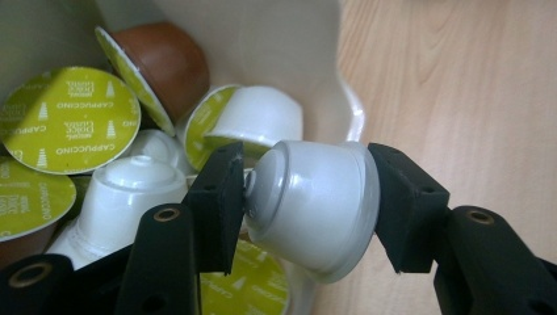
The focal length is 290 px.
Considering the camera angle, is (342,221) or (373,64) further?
(373,64)

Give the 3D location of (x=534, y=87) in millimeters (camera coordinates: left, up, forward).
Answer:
(-169, 47, 187)

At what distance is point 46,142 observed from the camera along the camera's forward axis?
0.391ft

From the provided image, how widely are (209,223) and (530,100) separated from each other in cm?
22.0

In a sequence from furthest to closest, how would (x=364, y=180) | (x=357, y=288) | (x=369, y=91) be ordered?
(x=369, y=91) > (x=357, y=288) > (x=364, y=180)

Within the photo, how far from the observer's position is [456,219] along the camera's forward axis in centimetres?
6.8

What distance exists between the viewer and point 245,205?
0.099 metres

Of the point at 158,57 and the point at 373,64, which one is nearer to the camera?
the point at 158,57

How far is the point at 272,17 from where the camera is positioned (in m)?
0.113

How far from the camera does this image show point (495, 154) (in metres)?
0.177

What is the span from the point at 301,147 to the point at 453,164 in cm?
13.3

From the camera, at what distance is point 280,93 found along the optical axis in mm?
137

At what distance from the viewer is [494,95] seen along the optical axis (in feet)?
0.618

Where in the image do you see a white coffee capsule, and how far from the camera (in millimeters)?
[315,202], 84 millimeters

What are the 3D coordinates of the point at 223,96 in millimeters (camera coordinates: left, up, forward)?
(28, 31, 145)

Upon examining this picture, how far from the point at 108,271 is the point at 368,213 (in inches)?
2.79

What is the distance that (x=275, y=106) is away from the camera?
0.431ft

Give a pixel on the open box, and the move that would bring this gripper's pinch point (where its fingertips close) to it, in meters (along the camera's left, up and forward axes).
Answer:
[289,45], offset (0.005, 0.056, 0.010)
